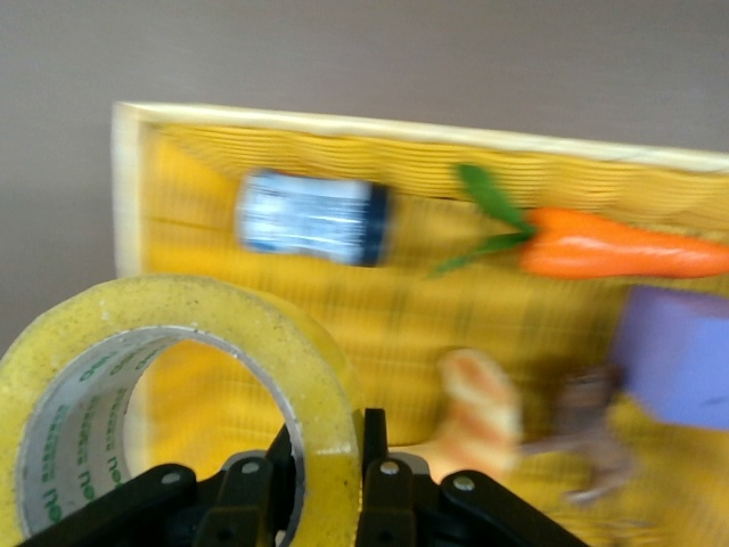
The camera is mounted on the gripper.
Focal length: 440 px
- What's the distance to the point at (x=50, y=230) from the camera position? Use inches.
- 11.6 in.
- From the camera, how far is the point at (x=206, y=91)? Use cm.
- 27.0 cm.
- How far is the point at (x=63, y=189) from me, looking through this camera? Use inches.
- 11.4 in.
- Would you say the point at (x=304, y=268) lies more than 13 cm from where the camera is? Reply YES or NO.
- YES.
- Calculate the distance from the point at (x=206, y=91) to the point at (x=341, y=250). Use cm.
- 13.5 cm.
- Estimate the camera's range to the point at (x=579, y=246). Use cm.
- 24.3 cm.
